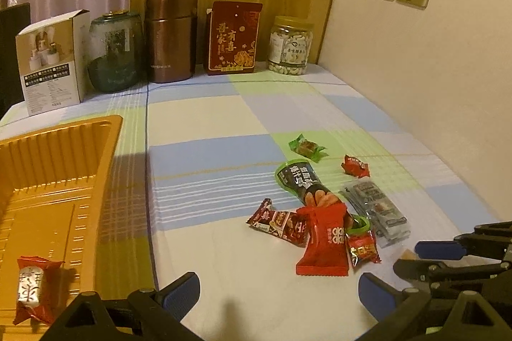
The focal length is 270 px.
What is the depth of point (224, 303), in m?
0.20
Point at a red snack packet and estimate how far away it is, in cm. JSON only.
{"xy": [325, 256], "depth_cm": 22.1}
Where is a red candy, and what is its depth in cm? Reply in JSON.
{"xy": [353, 167], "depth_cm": 32.3}
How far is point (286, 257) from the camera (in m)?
0.23
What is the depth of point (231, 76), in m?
0.52
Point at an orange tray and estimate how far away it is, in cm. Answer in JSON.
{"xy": [54, 172], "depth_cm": 23.7}
